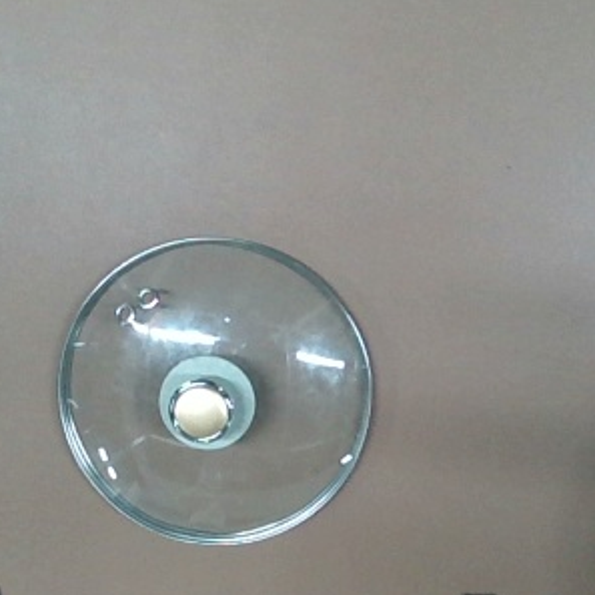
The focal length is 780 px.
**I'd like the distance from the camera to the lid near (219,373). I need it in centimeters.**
About 55.7 centimeters

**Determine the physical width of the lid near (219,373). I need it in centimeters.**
About 24.1 centimeters

